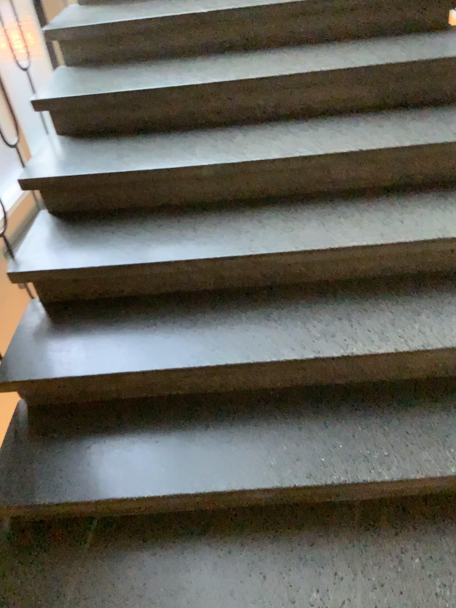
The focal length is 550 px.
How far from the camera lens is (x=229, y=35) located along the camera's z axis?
215cm

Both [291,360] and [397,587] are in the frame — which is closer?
[397,587]

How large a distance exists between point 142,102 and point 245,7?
58 cm

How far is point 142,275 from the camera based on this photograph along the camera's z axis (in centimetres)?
179

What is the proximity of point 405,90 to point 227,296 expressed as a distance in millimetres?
980

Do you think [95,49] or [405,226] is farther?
[95,49]

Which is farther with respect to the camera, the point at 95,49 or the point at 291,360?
the point at 95,49

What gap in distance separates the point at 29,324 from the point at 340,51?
149 cm

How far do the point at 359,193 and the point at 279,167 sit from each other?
11.3 inches

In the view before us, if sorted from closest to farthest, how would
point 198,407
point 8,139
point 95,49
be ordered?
point 198,407
point 95,49
point 8,139

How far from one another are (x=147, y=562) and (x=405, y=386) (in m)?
0.87

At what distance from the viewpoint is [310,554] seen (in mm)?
1415

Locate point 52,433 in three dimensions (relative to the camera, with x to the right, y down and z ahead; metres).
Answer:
(-0.52, 0.38, 1.65)

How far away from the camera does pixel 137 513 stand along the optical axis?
1522 mm

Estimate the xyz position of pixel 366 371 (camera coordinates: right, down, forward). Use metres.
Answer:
(0.41, 0.20, 1.62)

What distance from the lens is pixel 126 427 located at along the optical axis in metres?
1.63

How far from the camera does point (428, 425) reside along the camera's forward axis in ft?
4.93

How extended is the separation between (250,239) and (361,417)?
63 cm

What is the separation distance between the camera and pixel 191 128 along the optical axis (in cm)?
206

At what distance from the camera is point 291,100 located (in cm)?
198

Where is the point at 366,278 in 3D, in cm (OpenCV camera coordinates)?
(44, -8, 177)

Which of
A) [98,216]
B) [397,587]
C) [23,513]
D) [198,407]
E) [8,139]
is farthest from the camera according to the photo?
[8,139]

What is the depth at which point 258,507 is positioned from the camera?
4.98ft
